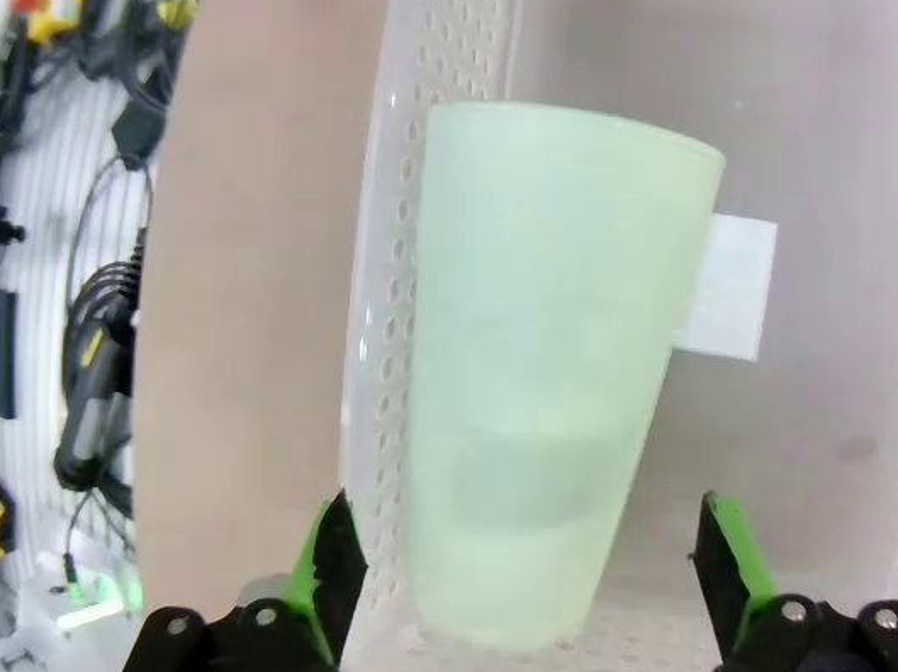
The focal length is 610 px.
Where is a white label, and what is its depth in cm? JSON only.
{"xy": [735, 289], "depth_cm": 21.8}
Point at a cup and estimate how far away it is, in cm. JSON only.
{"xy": [545, 370], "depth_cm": 14.1}
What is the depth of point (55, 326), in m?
0.507
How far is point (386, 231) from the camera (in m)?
0.173
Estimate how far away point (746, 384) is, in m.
0.219
